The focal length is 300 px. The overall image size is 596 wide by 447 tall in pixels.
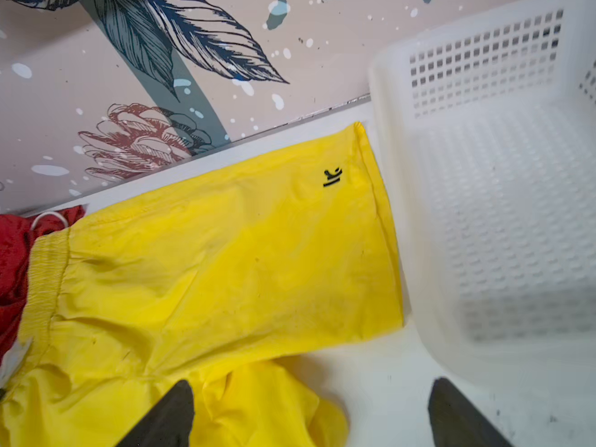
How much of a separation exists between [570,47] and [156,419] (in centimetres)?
50.0

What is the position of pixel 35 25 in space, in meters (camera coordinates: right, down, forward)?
(-0.367, -0.261, 0.445)

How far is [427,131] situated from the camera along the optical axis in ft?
1.296

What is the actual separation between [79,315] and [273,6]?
0.476 metres

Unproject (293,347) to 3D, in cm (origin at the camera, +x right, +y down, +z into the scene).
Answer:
(-0.3, 10.7, 28.4)

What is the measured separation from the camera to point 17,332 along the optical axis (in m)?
0.472

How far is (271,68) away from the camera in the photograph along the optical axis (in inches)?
19.61

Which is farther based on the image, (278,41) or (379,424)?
(278,41)

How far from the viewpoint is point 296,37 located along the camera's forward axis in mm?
463

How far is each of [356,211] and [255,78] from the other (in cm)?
29.1

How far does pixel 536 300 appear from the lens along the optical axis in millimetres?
262

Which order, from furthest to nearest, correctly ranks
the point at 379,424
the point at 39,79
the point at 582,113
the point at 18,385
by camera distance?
the point at 39,79 → the point at 18,385 → the point at 582,113 → the point at 379,424

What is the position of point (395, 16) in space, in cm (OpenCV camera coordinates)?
(14.6, -28.8, 44.1)

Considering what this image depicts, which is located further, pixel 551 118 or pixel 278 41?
pixel 278 41

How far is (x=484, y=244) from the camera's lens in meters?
0.303

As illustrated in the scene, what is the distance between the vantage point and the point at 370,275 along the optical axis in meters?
0.309

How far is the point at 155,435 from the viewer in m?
0.074

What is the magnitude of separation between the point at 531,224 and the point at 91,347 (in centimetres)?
50.5

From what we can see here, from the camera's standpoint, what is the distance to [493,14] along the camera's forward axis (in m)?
0.323

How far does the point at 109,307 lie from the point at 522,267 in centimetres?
47.7

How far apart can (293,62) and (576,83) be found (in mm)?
385

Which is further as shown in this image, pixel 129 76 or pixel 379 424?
pixel 129 76

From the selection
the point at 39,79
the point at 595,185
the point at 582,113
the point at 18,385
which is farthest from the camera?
the point at 39,79
